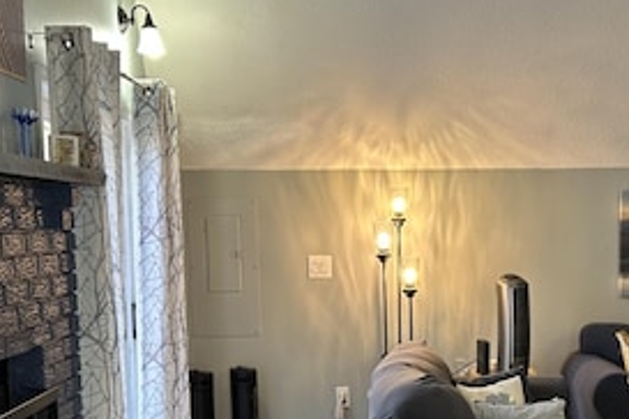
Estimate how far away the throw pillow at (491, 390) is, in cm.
433.6
